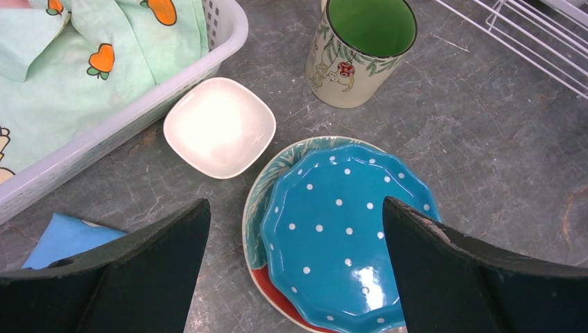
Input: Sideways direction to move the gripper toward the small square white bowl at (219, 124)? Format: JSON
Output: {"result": "left"}
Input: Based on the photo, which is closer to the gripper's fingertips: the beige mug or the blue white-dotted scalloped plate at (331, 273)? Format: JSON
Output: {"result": "blue white-dotted scalloped plate"}
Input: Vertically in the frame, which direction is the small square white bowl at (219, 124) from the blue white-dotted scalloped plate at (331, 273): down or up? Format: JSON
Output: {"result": "up"}
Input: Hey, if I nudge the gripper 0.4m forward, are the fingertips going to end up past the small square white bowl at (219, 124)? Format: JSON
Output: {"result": true}
